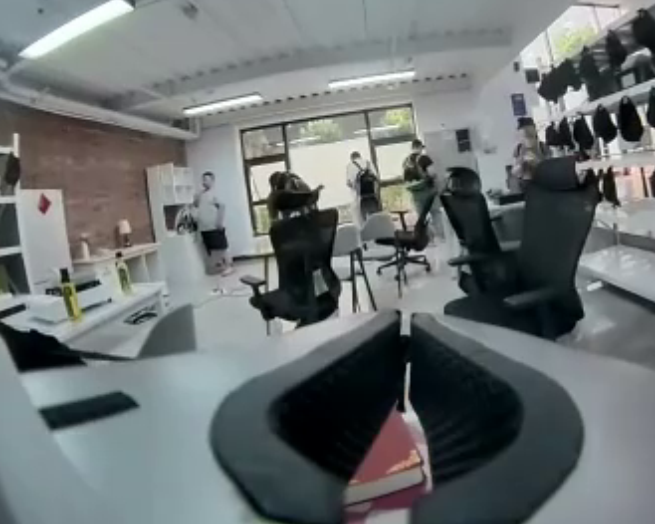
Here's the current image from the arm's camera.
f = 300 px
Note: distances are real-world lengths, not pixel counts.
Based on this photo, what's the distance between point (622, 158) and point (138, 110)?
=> 19.5 feet.
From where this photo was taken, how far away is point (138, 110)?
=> 13.7 feet.
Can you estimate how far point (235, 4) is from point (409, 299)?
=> 10.2 feet.
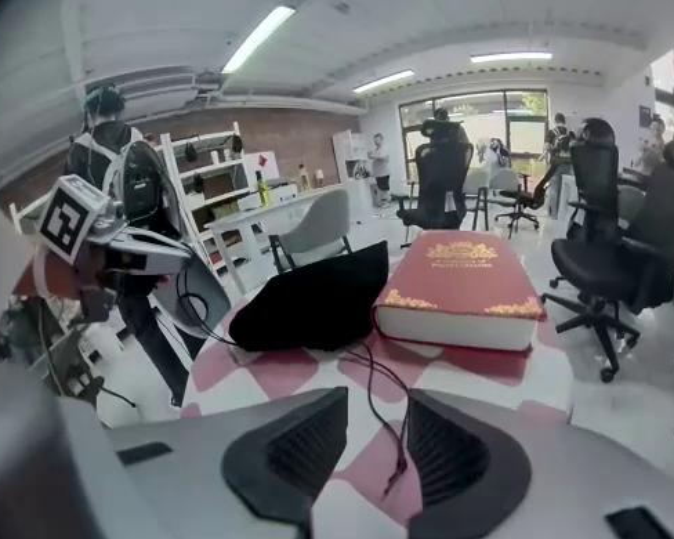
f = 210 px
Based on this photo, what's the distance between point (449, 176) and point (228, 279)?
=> 9.1 feet.
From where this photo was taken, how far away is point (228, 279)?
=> 8.9 feet.
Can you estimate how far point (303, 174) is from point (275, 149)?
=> 10.0 feet.
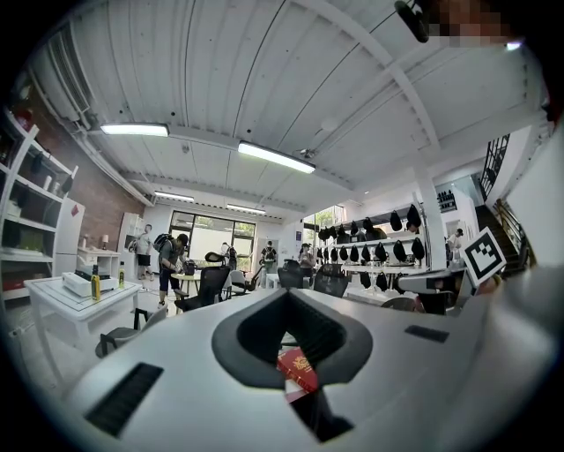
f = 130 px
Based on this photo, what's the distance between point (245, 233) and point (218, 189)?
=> 6.3 feet.
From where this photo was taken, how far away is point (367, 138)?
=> 5.2 feet.
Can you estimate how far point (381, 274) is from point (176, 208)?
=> 18.7 feet.
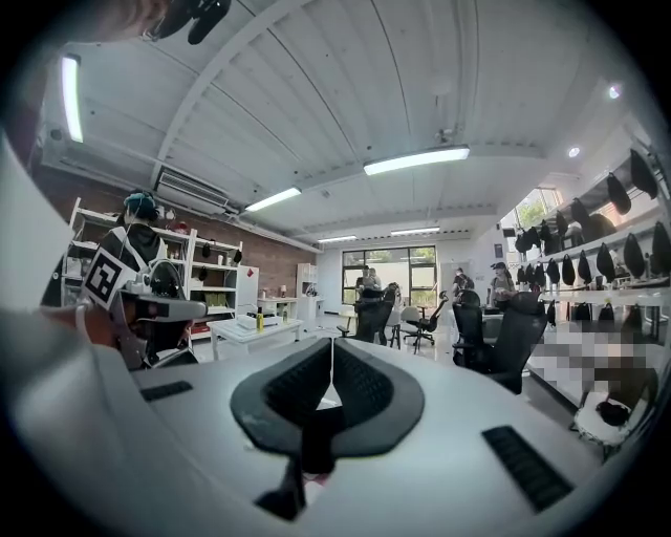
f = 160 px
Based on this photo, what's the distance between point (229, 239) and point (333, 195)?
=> 8.7 feet.
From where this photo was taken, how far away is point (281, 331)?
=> 4.4 feet.
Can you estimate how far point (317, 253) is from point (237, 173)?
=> 12.9 feet.
